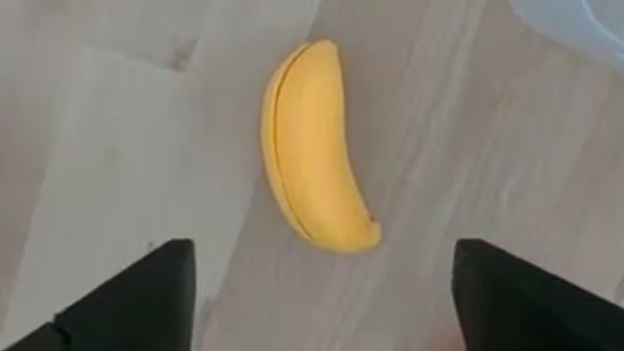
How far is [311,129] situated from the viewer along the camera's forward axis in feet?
0.85

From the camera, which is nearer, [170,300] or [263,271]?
[170,300]

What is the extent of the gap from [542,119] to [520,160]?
0.070ft

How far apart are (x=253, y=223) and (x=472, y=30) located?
0.430ft

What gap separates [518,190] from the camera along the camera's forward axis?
12.03 inches

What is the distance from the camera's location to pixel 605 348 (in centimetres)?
7.1

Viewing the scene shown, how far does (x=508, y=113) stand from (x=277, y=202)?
0.11m

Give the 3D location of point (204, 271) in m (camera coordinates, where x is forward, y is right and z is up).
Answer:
(0.296, -0.050, -0.044)

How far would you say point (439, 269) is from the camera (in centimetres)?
31.0

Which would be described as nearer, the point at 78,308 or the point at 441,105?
the point at 78,308

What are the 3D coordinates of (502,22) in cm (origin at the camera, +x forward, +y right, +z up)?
(28.8, 8.4, 6.8)

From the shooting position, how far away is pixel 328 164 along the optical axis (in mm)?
265

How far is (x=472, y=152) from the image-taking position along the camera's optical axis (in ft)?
0.98

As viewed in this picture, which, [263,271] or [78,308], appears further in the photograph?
[263,271]

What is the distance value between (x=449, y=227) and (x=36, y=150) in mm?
192

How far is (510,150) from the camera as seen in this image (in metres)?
0.30

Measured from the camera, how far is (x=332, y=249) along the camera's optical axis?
0.990 ft

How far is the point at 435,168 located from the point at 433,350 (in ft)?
0.30

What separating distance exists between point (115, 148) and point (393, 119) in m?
0.12

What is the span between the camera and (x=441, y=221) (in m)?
0.30

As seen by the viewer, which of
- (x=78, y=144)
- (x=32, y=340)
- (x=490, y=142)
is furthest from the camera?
(x=490, y=142)

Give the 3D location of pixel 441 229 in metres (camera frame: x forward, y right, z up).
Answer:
(0.305, 0.060, -0.025)

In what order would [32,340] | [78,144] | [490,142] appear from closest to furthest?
1. [32,340]
2. [78,144]
3. [490,142]
